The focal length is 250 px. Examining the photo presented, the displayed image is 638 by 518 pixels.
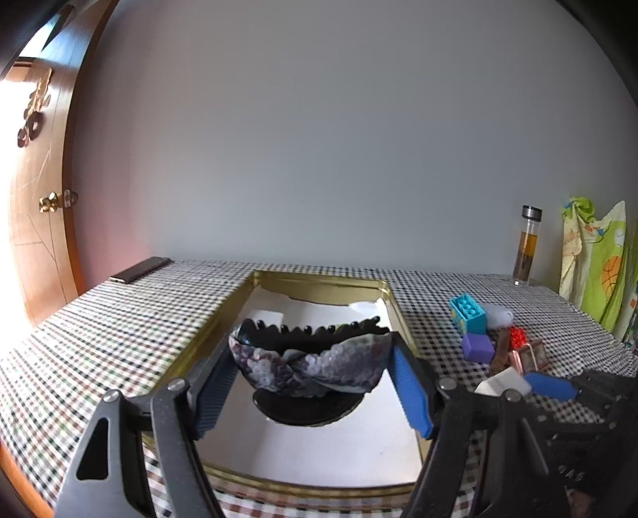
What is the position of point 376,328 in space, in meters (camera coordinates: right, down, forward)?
(0.029, 0.025, 0.104)

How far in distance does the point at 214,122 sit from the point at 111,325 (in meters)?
0.484

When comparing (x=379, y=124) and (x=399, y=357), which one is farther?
(x=379, y=124)

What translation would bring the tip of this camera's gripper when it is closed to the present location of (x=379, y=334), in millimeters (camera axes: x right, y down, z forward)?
(30, -8, -29)

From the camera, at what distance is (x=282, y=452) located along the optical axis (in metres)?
0.137

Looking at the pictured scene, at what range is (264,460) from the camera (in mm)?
128

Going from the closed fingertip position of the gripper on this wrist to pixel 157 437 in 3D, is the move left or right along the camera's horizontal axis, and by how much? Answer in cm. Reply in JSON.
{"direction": "left", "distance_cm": 4.2}

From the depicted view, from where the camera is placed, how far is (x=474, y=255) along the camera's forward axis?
534 mm

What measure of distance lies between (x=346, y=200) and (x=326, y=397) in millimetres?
476

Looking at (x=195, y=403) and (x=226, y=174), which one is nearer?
(x=195, y=403)

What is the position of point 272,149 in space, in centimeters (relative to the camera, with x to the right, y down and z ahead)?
(-8.6, -27.1, 48.5)

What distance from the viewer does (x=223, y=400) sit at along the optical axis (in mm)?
85

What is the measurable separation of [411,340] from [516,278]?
21.58 inches

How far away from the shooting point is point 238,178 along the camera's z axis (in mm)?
510

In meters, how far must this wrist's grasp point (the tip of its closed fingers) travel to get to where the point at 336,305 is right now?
0.228

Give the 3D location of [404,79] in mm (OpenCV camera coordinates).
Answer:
(216, -451, 404)

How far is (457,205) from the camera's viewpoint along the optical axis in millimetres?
498

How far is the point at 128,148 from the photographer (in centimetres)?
48.2

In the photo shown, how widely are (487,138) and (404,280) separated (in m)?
0.442

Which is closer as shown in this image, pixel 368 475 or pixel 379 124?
pixel 368 475

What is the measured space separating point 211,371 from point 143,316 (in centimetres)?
30.5

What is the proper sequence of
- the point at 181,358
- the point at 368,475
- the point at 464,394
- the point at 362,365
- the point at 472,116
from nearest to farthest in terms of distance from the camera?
1. the point at 464,394
2. the point at 362,365
3. the point at 368,475
4. the point at 181,358
5. the point at 472,116

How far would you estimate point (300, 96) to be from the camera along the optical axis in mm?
440

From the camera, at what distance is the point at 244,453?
0.432 feet

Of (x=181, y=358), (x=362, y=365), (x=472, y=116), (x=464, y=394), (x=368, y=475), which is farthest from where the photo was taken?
(x=472, y=116)

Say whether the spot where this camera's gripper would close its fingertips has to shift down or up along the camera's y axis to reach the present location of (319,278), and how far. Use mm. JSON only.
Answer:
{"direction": "up", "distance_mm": 26}

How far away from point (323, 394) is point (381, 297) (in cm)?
26.3
